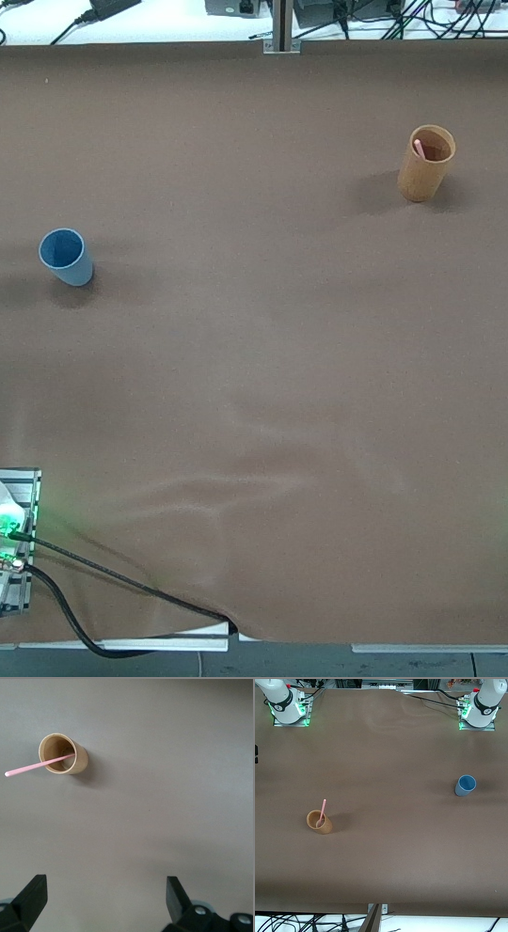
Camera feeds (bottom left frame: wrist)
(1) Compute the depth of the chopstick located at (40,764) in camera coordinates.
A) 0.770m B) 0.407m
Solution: B
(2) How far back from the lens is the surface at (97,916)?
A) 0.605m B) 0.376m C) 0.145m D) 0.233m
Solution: A
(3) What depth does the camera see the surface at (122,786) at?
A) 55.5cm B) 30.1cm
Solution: A
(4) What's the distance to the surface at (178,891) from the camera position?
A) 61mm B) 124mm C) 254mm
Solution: B
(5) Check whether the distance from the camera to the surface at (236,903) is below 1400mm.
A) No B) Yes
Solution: B
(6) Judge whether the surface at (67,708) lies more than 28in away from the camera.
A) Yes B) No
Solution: B
